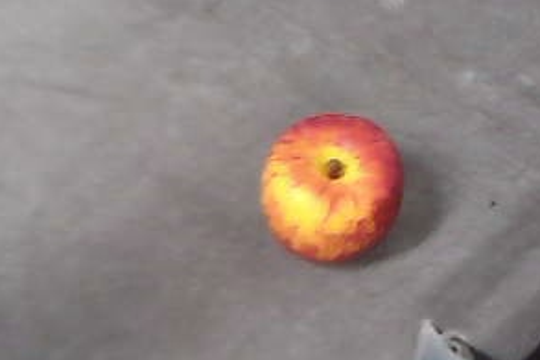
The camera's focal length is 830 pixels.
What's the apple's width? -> 2.6 inches
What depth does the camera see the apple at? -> 15.6 inches
